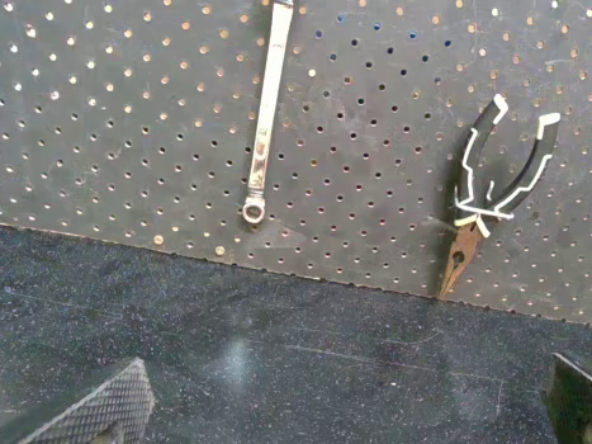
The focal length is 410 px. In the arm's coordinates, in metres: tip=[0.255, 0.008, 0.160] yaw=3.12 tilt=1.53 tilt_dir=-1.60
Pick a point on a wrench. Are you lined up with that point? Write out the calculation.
Wrench: pixel (285, 20)
Where the gripper would land if it went straight down: below the picture
Error right in the picture ≈ -0.064 m
Error up in the picture ≈ 0.233 m
Picture right, in the arm's axes = (cos(yaw), sin(yaw)) = (cos(3.12), sin(3.12)) = (-1.000, 0.022)
Picture up, in the arm's axes = (-sin(yaw), cos(yaw)) = (-0.022, -1.000)
Move = error right · picture right + error up · picture up = -0.064 · (-1.000, 0.022) + 0.233 · (-0.022, -1.000) = (0.059, -0.234) m
New position = tip + move = (0.255, 0.008) + (0.059, -0.234) = (0.314, -0.226) m
Distance to move = √(0.059² + (-0.234)²) = 0.241 m
Lined up (within 0.02 m)? 0.241 ≥ 0.02, so no
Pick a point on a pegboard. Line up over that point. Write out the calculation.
Pegboard: pixel (99, 90)
Where the gripper would land if it went straight down: below the picture
Error right in the picture ≈ -0.190 m
Error up in the picture ≈ 0.230 m
Picture right, in the arm's axes = (cos(yaw), sin(yaw)) = (cos(3.12), sin(3.12)) = (-1.000, 0.022)
Picture up, in the arm's axes = (-sin(yaw), cos(yaw)) = (-0.022, -1.000)
Move = error right · picture right + error up · picture up = -0.190 · (-1.000, 0.022) + 0.230 · (-0.022, -1.000) = (0.185, -0.234) m
New position = tip + move = (0.255, 0.008) + (0.185, -0.234) = (0.440, -0.226) m
Distance to move = √(0.185² + (-0.234)²) = 0.298 m
Lined up already (within 0.02 m)? 0.298 ≥ 0.02, so no
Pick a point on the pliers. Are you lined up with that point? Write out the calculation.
Pliers: pixel (486, 204)
Where the gripper would land if it went straight down: below the picture
Error right in the picture ≈ 0.117 m
Error up in the picture ≈ 0.243 m
Picture right, in the arm's axes = (cos(yaw), sin(yaw)) = (cos(3.12), sin(3.12)) = (-1.000, 0.022)
Picture up, in the arm's axes = (-sin(yaw), cos(yaw)) = (-0.022, -1.000)
Move = error right · picture right + error up · picture up = 0.117 · (-1.000, 0.022) + 0.243 · (-0.022, -1.000) = (-0.122, -0.240) m
New position = tip + move = (0.255, 0.008) + (-0.122, -0.240) = (0.133, -0.232) m
Distance to move = √((-0.122)² + (-0.240)²) = 0.269 m
Lined up (within 0.02 m)? 0.269 ≥ 0.02, so no
